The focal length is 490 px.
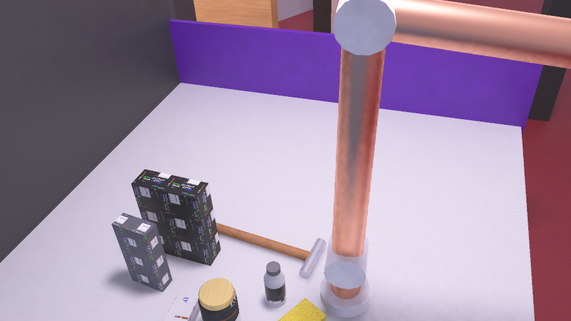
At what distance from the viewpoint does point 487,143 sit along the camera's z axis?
152.2 cm

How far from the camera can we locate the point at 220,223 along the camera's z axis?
1.266 m

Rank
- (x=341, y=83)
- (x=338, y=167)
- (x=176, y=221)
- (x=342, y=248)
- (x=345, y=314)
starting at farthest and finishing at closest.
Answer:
(x=176, y=221) → (x=345, y=314) → (x=342, y=248) → (x=338, y=167) → (x=341, y=83)

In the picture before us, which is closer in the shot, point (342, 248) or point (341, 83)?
point (341, 83)

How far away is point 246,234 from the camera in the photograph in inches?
48.46

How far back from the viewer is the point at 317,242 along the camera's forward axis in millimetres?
1195

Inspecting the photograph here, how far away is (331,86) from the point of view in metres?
1.721

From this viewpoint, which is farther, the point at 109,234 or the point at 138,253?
the point at 109,234

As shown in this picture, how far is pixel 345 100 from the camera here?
0.762m

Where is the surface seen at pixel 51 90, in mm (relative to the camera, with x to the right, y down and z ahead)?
(-617, -184, 1298)

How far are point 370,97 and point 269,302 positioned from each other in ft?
1.811

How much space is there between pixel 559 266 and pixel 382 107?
40.91 inches

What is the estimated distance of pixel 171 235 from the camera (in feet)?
3.829

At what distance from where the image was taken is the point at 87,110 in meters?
1.443

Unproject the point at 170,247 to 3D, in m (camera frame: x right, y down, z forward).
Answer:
(-0.281, 0.212, 1.200)

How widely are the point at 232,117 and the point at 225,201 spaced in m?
0.432

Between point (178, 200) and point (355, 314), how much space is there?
456 millimetres
